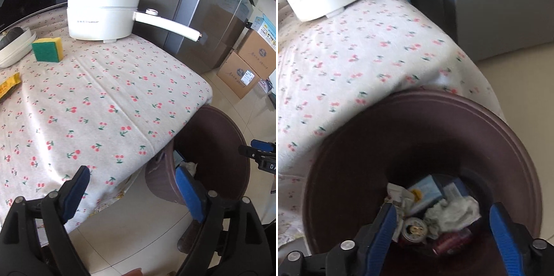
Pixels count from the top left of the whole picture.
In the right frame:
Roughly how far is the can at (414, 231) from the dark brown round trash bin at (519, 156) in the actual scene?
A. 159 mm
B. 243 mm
B
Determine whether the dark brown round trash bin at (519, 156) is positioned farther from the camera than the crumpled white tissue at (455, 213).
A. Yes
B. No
B
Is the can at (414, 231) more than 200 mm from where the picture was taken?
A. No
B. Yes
B
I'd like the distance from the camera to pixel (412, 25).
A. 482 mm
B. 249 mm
B
